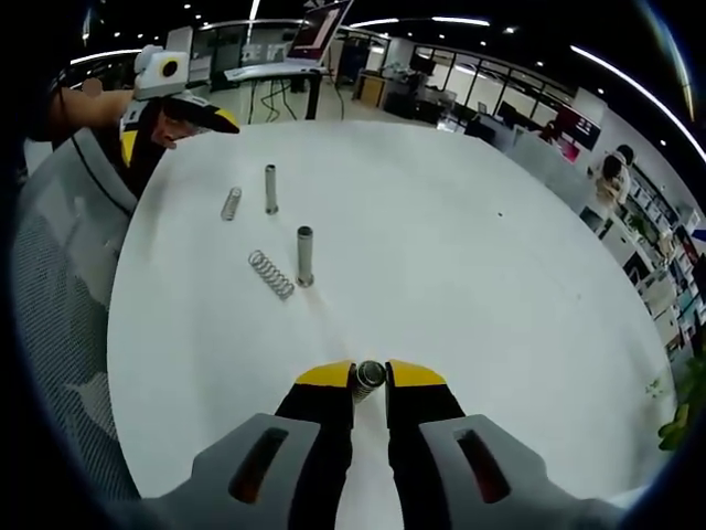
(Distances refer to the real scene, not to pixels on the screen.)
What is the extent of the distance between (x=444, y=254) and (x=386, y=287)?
9.5 cm

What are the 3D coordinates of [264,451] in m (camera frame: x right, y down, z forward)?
(-0.026, 0.050, 0.042)

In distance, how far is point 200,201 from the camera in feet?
0.827

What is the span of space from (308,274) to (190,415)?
0.153 metres

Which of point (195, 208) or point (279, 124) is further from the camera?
point (279, 124)

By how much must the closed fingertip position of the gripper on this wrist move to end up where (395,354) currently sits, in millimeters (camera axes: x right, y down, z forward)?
(22, 11, 46)

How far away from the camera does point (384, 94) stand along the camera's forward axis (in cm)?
403.0

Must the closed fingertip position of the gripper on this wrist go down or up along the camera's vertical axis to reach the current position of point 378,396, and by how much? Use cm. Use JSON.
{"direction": "down", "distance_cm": 3.4}

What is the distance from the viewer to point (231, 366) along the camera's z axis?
138 millimetres

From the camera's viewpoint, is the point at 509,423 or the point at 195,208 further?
the point at 195,208

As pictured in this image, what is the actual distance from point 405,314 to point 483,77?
627.0 cm

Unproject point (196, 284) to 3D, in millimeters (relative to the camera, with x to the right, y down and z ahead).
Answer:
(-151, 20, 175)

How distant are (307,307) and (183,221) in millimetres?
198

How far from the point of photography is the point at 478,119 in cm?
363.2

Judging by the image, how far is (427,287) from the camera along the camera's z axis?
22.5 cm

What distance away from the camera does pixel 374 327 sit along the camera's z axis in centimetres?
18.5

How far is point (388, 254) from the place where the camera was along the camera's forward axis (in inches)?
9.72

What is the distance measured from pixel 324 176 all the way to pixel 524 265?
1.099 ft

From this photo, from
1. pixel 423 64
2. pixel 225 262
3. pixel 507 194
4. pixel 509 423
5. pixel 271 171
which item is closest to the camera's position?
pixel 509 423

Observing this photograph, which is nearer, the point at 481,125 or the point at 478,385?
the point at 478,385

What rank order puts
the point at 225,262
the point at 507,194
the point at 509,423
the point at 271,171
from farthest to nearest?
1. the point at 507,194
2. the point at 271,171
3. the point at 225,262
4. the point at 509,423

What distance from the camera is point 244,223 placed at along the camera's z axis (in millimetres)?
239

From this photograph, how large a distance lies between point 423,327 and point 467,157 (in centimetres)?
61.4

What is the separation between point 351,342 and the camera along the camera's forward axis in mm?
172

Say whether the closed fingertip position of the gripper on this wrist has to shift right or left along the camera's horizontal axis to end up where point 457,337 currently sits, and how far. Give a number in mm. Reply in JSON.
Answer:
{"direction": "right", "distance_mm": 81}

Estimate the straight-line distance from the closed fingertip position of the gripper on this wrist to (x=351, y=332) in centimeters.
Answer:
5.4

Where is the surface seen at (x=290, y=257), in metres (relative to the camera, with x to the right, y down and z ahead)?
(-0.069, -0.004, 0.218)
